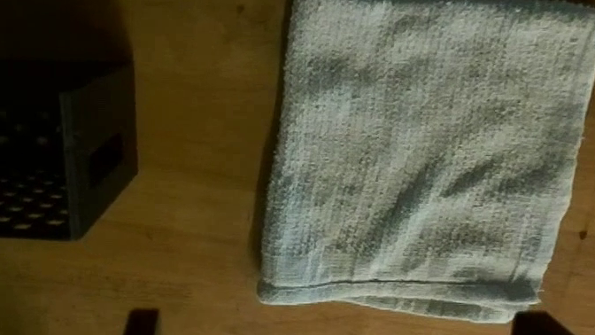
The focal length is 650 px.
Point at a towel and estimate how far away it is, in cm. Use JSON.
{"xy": [424, 154], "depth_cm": 43.1}
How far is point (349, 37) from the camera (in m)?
0.407
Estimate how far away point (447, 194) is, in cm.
44.0
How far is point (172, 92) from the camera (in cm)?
44.3
